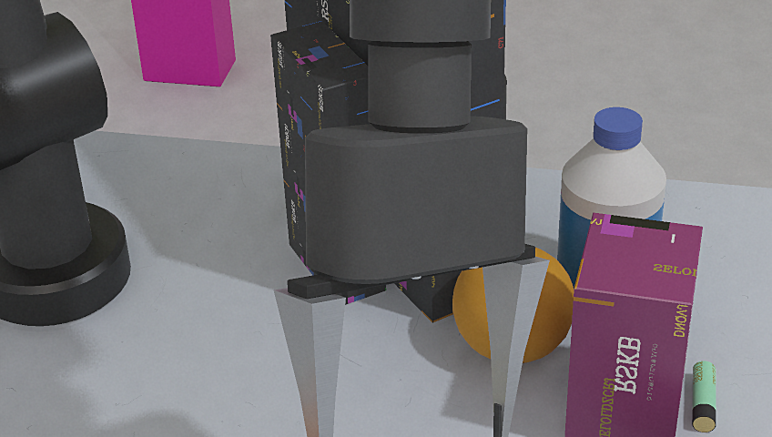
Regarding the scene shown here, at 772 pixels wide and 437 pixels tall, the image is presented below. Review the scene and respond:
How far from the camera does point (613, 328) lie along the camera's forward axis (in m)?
0.78

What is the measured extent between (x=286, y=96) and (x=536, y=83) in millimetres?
2014

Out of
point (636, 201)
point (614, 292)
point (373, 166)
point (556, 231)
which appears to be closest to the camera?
point (373, 166)

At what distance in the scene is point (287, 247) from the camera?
39.84 inches

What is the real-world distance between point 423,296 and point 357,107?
144mm

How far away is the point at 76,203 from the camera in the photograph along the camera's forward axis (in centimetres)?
93.6

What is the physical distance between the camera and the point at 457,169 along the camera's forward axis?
61.9 cm

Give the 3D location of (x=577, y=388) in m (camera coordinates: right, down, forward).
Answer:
(0.112, 0.099, 0.814)

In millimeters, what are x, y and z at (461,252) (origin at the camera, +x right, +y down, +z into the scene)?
(34, 15, 628)

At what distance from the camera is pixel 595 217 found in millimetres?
823

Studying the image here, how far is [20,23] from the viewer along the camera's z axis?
2.805ft

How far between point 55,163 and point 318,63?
0.606 feet

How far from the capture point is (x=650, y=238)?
804 mm

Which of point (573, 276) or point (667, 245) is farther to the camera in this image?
point (573, 276)

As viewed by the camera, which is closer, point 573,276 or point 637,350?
point 637,350

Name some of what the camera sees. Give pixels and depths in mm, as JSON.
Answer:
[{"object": "box", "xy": [631, 327], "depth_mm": 777}]

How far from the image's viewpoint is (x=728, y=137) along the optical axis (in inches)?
106.33

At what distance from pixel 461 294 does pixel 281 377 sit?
0.422 feet
